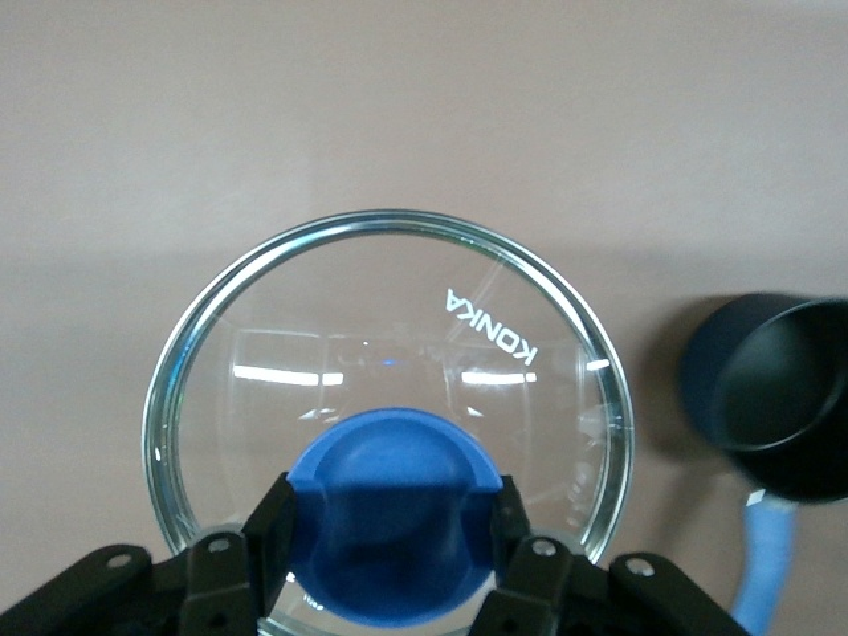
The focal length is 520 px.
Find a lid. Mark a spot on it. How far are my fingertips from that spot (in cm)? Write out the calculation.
Where the fingertips would meet: at (395, 517), depth ≈ 16.4 cm
Lid: at (363, 312), depth ≈ 43.7 cm
Ahead = object depth - fingertip depth = 43.7 - 16.4 = 27.3 cm
Right of the fingertips ≈ -4.4 cm
Down from the fingertips ≈ -7.2 cm
Straight-line distance = √(ahead² + right² + down²) = √(27.3² + (-4.4)² + (-7.2)²) = 28.6 cm
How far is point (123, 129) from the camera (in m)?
0.450
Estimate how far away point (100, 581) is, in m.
0.099
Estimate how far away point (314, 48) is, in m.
0.436
